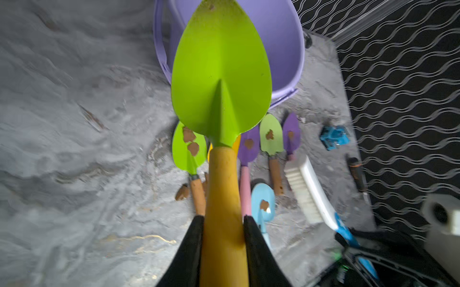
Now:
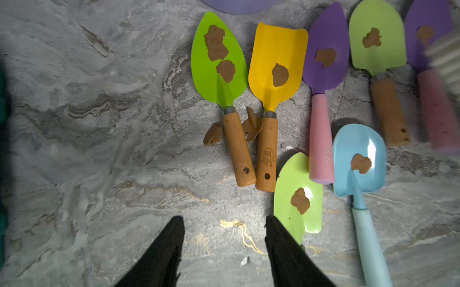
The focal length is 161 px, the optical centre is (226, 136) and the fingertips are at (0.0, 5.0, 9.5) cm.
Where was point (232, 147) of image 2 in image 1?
[196, 202]
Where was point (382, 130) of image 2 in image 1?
[273, 186]
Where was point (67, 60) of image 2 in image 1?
[61, 133]
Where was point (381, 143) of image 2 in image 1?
[272, 193]
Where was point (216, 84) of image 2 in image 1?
[186, 157]
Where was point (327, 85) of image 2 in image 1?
[249, 160]
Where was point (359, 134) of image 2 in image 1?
[263, 188]
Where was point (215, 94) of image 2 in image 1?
[186, 164]
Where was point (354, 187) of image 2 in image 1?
[261, 219]
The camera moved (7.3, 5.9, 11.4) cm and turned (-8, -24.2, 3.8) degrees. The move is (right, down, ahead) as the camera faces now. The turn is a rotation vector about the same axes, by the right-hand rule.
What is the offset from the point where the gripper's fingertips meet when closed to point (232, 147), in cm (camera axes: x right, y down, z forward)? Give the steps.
Match in image 1: (196, 202)
Lens distortion: small
Without the rotation = (196, 202) rotated by (8, 24.2, -3.8) degrees = (269, 177)
Disparity in x = 269 − 232 = 37 px
Pixels from centre = 269 − 226 = 43 px
Depth = (focal length × move right − pixels from centre × move ahead) / disparity = (161 × 7.3 − 43 × 11.4) / 37 = (1175.3 − 490.2) / 37 = 685.1 / 37 = 18.5 cm
Right of the camera = (x − centre x) × depth / focal length = (232 − 226) × 18.5 / 161 = 0.7 cm
Down from the camera = (y − centre y) × depth / focal length = (147 − 136) × 18.5 / 161 = 1.3 cm
From the fingertips = (right, down, depth) − fingertips = (0.7, 1.3, 18.5) − (0.0, 5.0, 9.5) = (0.7, -3.7, 9.0) cm
Between the fingers? no
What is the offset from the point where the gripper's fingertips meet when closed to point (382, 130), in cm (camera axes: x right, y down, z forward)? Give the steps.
Match in image 1: (273, 186)
Lens distortion: small, but non-square pixels can throw off triangulation
Depth ≈ 20.4 cm
Right of the camera ≈ 19.9 cm
Down from the camera ≈ -0.6 cm
From the fingertips = (right, down, depth) − fingertips = (19.9, -0.6, 20.4) − (0.0, 5.0, 9.5) = (19.9, -5.6, 10.9) cm
Between the fingers? no
